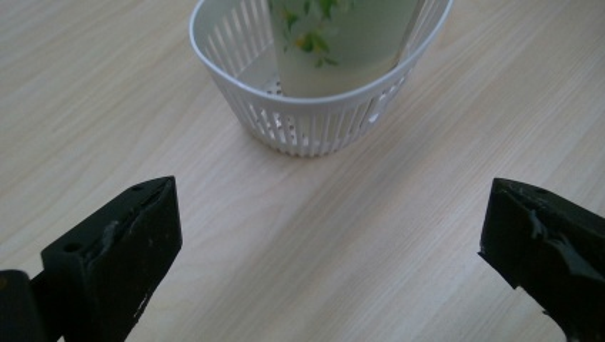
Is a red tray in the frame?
No
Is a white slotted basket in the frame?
Yes
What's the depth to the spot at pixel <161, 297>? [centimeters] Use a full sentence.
The spot at pixel <161, 297> lies at roughly 22.0 cm from the camera.
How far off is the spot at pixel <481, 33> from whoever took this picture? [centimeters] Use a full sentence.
Measured from the camera, the spot at pixel <481, 33> is 27.7 cm away.
